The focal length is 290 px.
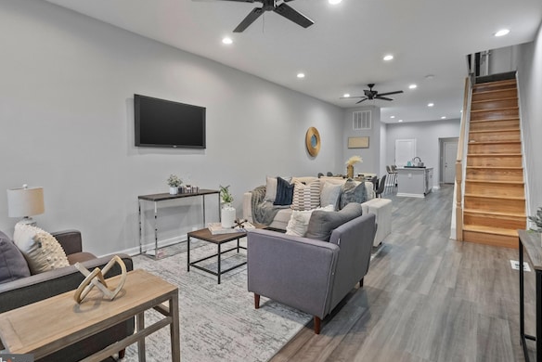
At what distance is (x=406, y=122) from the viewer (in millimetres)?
12727

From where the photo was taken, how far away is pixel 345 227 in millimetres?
2211

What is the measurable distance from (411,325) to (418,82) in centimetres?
547

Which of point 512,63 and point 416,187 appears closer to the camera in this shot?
point 512,63

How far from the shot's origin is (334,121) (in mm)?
8686

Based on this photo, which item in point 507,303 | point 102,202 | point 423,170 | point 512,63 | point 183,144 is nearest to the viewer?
point 507,303

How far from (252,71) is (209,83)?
107cm

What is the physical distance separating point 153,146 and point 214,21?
182 cm

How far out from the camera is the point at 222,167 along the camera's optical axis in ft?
16.6

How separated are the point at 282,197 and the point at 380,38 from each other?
9.14 feet

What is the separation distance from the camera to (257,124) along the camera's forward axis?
5796 millimetres

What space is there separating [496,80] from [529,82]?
2699mm

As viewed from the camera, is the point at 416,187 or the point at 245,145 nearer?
the point at 245,145

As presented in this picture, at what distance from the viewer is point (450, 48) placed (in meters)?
4.30

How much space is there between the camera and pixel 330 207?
10.5 ft

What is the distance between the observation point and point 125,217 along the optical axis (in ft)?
12.3

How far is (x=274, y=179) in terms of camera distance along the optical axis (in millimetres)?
5248

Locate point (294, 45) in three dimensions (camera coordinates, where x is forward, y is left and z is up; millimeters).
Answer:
(4179, -348, 1992)

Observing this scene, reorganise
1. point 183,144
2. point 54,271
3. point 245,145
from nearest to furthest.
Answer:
point 54,271
point 183,144
point 245,145

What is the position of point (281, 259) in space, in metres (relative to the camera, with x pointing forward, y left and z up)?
(2.26, -0.08, -0.62)

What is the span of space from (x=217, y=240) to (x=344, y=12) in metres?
2.89

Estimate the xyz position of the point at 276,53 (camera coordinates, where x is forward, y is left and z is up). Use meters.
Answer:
(4.47, -0.08, 2.01)

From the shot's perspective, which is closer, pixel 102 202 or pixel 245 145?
pixel 102 202
